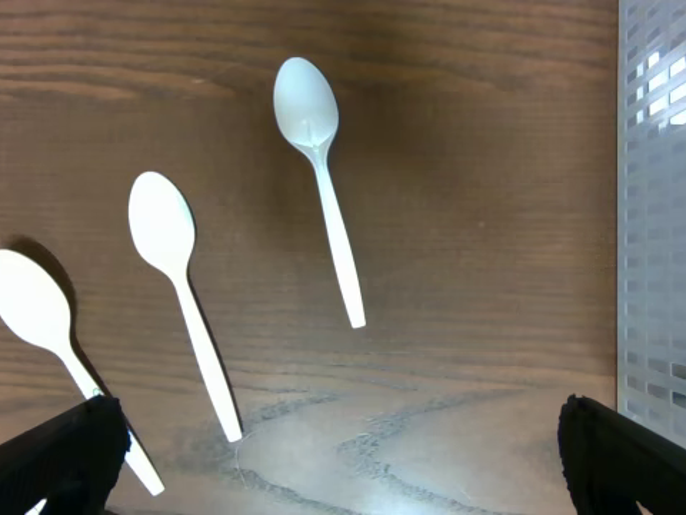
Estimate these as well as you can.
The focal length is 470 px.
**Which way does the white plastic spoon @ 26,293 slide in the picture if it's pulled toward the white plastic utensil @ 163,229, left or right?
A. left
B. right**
B. right

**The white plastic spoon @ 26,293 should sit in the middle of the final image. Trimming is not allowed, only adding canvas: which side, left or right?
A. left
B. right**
A. left

